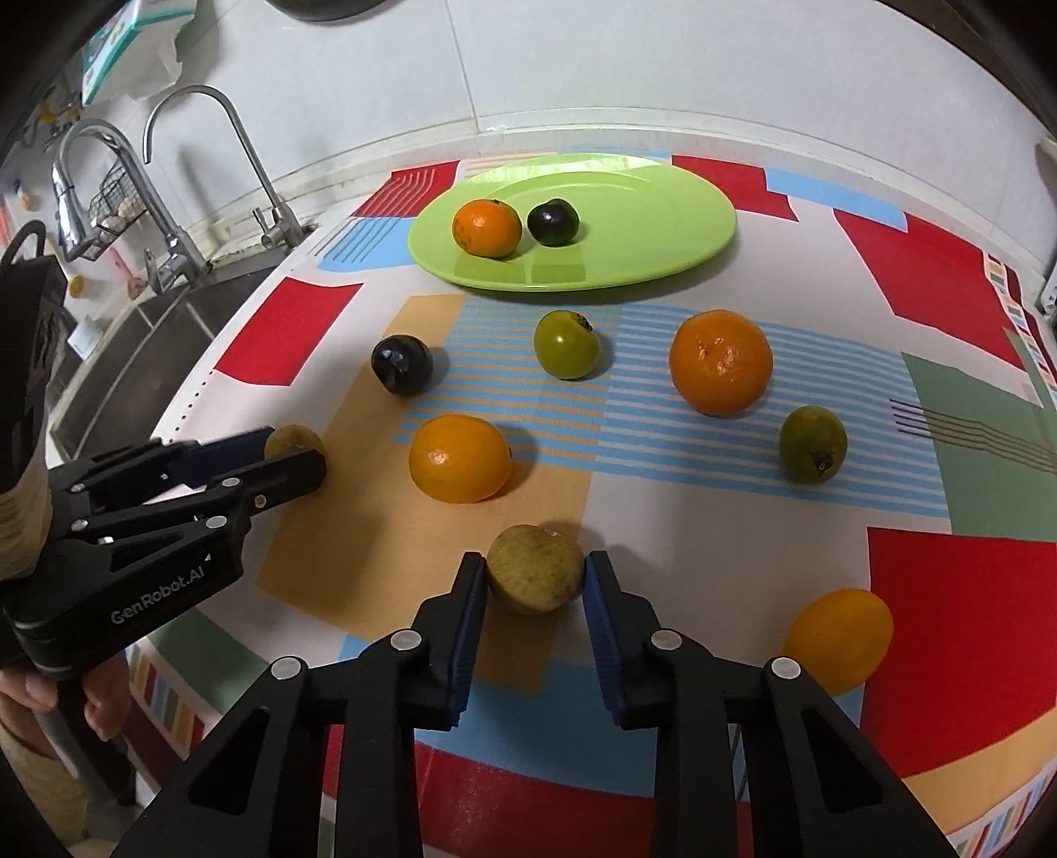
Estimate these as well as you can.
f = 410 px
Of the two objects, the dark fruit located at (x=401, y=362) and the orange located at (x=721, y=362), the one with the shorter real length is the dark fruit.
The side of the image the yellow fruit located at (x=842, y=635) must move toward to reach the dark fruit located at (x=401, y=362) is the left.
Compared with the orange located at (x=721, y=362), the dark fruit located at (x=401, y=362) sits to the left in the photo.
